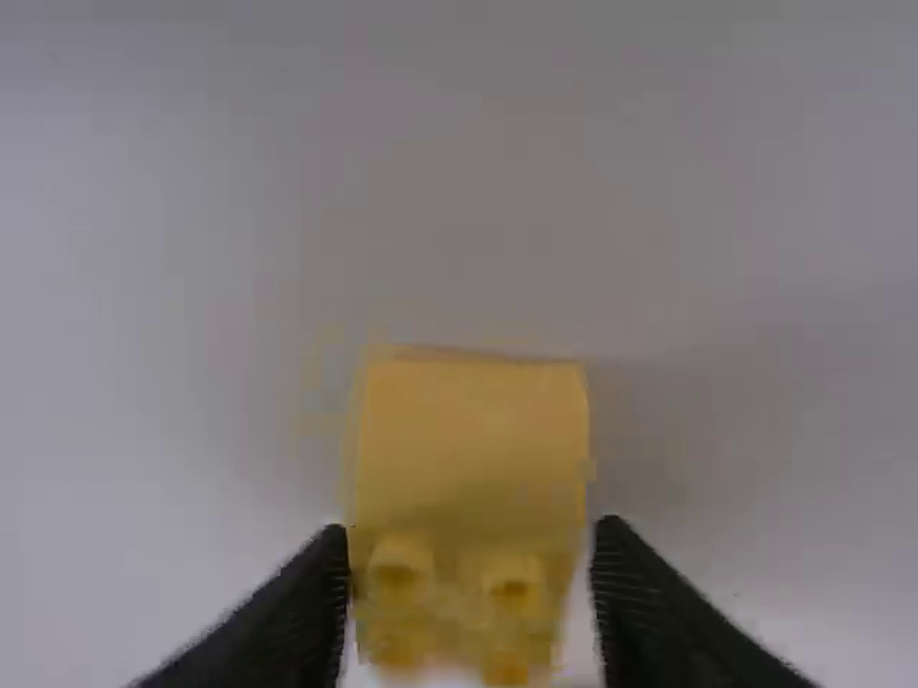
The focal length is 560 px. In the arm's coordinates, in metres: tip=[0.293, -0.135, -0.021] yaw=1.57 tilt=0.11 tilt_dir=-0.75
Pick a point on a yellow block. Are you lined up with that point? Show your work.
Yellow block: pixel (472, 445)
Going straight down, the gripper lands at: (474, 552)
Offset right in the image ≈ 0.000 m
Offset up in the image ≈ 0.027 m
Image right, in the arm's axes = (cos(yaw), sin(yaw)) = (cos(1.57), sin(1.57)) = (0.001, 1.000)
Image up, in the arm's axes = (-sin(yaw), cos(yaw)) = (-1.000, 0.001)
Move = offset right × image right + offset up × image up = 0.000 × (0.001, 1.000) + 0.027 × (-1.000, 0.001) = (-0.027, 0.000) m
Target = tip + move = (0.293, -0.135) + (-0.027, 0.000) = (0.266, -0.135) m
Distance to move = √((-0.027)² + 0.000²) = 0.027 m
Lined up (within 0.02 m)? 0.027 ≥ 0.02, so no
